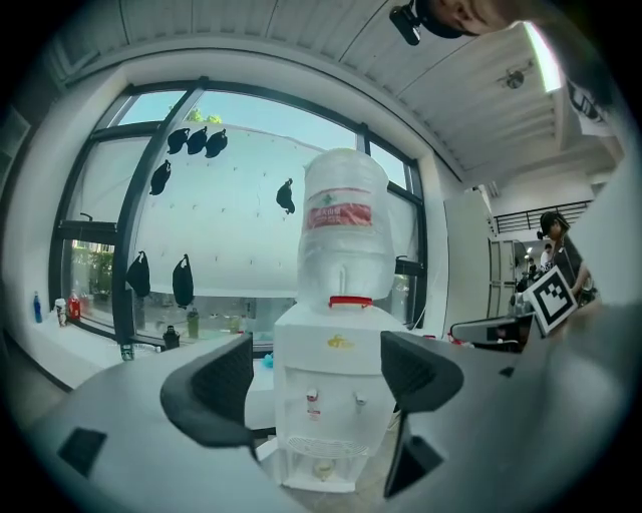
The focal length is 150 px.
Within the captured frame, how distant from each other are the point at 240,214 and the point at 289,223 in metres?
0.335

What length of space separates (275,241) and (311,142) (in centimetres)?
96.2

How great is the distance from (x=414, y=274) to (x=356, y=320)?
1.516m

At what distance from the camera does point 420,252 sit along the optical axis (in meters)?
1.589

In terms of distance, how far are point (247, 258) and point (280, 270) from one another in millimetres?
228

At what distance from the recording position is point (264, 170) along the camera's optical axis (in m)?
0.974

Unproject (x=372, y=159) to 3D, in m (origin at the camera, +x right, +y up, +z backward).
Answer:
(0.161, 0.301, -0.401)

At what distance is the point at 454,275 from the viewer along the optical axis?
4.109 feet

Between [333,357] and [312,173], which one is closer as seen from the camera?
[333,357]

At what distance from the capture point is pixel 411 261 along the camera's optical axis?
4.792 ft

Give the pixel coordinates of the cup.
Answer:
(324, 469)

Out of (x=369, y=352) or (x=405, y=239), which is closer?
(x=369, y=352)

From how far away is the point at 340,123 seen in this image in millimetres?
1297

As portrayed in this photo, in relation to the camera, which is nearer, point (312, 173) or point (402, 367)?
point (402, 367)

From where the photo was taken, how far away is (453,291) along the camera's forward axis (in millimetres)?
1241

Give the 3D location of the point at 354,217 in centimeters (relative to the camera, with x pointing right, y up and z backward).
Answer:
(8.3, 9.6, -34.9)

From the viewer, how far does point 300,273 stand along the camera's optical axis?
0.408 meters

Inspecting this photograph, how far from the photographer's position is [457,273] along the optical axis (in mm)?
1228
